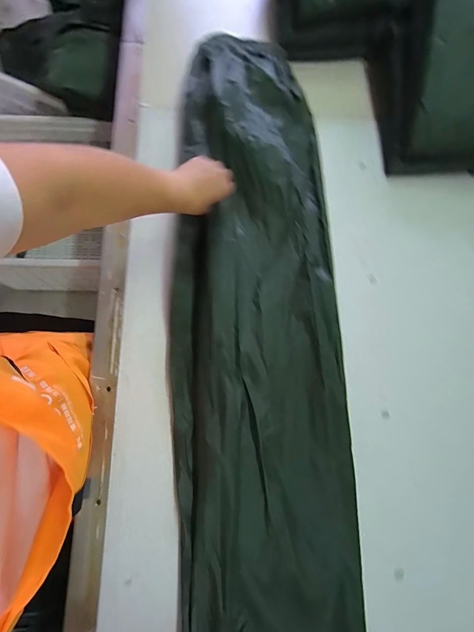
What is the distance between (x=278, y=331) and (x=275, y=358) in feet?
0.16

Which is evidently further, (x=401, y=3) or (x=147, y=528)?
(x=401, y=3)

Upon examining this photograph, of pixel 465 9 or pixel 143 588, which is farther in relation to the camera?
pixel 465 9

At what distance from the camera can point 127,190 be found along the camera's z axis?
343mm

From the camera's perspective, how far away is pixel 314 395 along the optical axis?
0.51 m

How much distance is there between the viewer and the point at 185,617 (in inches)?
14.93

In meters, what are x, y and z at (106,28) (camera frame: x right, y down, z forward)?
(-0.468, -0.991, 1.118)

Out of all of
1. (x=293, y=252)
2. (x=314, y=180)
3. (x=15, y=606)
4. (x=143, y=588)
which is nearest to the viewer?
(x=15, y=606)

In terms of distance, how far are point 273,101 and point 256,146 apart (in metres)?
0.12

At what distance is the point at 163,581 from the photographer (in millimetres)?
398

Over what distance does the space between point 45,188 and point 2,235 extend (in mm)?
94

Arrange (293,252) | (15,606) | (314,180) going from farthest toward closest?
1. (314,180)
2. (293,252)
3. (15,606)

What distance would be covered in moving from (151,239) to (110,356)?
0.748ft

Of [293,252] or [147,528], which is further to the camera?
[293,252]

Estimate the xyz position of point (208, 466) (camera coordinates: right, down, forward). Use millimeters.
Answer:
(-45, 239, 447)

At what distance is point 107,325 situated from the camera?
50.7 cm

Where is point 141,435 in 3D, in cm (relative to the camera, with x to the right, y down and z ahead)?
(-15.9, 20.2, 46.2)

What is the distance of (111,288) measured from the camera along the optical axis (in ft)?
1.74

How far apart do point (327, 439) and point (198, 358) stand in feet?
0.80

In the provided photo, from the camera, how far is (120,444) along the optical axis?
452 mm

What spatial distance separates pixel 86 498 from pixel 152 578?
15.7 cm

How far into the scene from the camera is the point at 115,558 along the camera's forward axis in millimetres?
400

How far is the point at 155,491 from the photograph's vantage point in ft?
1.43
